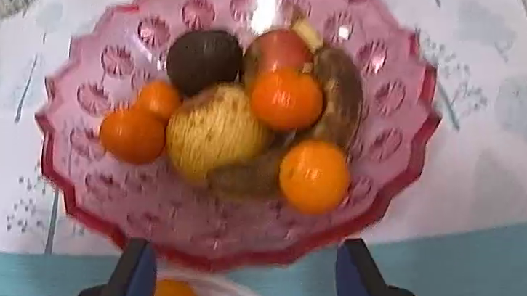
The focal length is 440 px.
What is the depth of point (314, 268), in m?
0.277
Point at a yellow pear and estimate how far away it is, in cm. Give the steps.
Pixel: (216, 131)
Opposite edges: (168, 158), (252, 112)
Apparent size = sqrt((252 - 168)^2 + (158 - 112)^2) = 96 px
Physical size ≈ 6.3 cm
Depth = focal length * physical size / apparent size = 440 * 6.3 / 96 = 28.9 cm
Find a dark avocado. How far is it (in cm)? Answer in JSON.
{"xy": [204, 62], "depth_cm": 30.9}
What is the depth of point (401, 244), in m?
0.280
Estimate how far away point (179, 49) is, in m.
0.324
